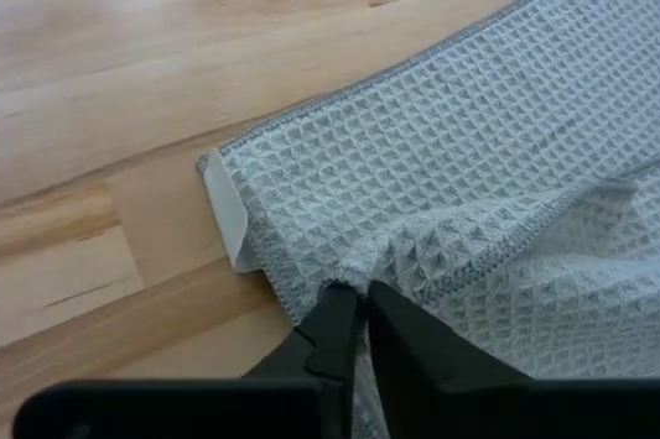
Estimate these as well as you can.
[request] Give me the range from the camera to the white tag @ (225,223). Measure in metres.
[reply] ~0.146 m.
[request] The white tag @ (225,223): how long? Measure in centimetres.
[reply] ~4.8 cm.
